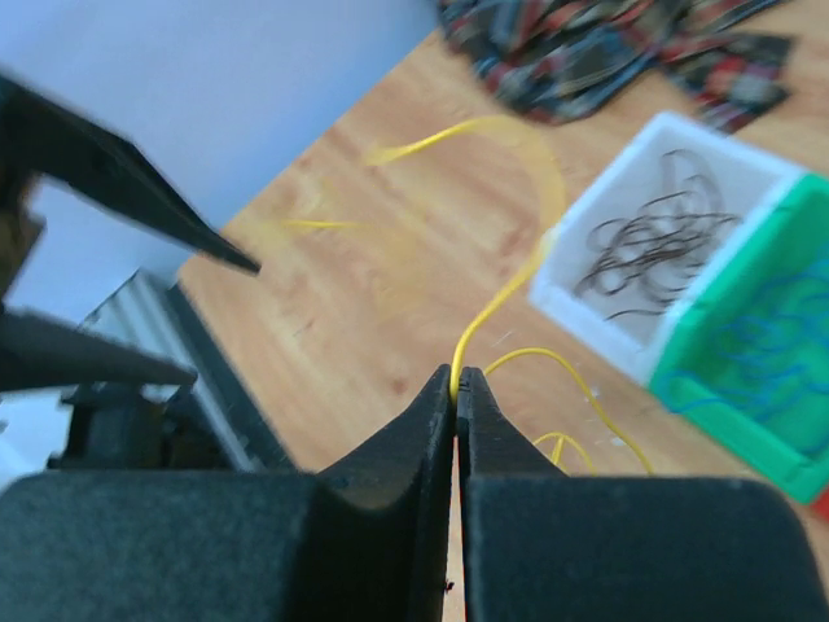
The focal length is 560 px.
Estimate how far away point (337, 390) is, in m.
0.52
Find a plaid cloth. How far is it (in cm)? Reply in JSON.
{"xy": [558, 52], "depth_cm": 57.0}
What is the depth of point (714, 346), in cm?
42.1
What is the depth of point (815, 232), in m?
0.40
